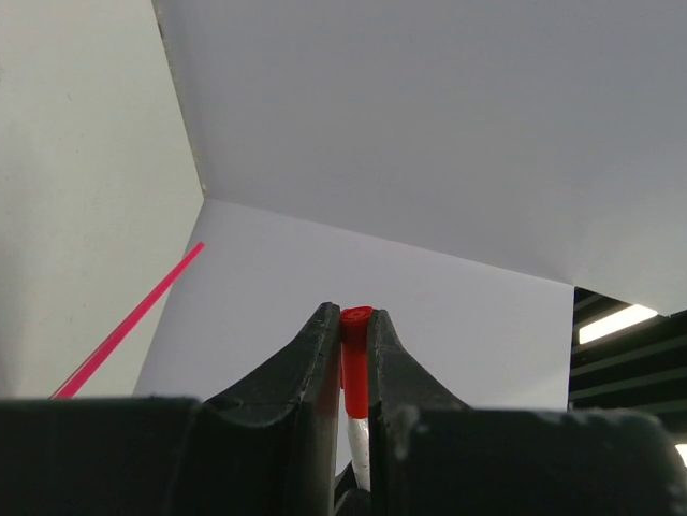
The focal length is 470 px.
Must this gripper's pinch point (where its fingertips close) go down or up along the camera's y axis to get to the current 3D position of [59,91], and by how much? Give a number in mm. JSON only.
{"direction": "up", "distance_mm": 183}

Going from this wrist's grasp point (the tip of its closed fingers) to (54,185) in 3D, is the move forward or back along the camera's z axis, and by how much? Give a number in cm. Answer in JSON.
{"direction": "forward", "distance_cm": 35.3}

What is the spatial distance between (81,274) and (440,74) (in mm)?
548

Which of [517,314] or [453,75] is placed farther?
[517,314]

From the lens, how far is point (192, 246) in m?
1.048

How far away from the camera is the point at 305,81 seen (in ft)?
2.403

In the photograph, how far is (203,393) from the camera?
0.925m

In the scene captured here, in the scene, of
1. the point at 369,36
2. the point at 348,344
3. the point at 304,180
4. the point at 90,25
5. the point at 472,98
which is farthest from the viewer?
the point at 304,180

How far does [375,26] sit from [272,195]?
1.658 feet

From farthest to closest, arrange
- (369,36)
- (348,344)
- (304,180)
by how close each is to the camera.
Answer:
(304,180) > (369,36) > (348,344)

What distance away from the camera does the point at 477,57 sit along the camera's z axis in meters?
0.619

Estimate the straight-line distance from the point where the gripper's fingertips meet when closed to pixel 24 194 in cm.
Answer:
44.2

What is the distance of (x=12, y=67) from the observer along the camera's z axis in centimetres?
40.8

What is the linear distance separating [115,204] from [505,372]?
0.844 m

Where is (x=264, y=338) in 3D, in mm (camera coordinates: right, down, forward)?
(-165, 169, 989)

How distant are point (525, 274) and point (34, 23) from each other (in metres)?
1.025

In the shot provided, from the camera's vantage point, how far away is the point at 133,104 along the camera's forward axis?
63.8 centimetres

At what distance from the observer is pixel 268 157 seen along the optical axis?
0.928 metres

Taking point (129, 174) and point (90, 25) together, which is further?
point (129, 174)

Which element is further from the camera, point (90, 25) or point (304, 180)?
point (304, 180)

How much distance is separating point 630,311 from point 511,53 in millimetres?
2551

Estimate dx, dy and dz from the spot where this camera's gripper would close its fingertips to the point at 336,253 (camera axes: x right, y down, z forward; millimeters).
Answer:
(-19, -30, 946)

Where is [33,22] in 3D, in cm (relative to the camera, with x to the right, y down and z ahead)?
(-27.0, -20.6, 42.1)

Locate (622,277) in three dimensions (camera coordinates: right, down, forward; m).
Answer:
(0.633, 0.045, 1.013)

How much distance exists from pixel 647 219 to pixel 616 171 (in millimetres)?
160

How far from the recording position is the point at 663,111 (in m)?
0.615

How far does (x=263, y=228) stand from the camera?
3.604 feet
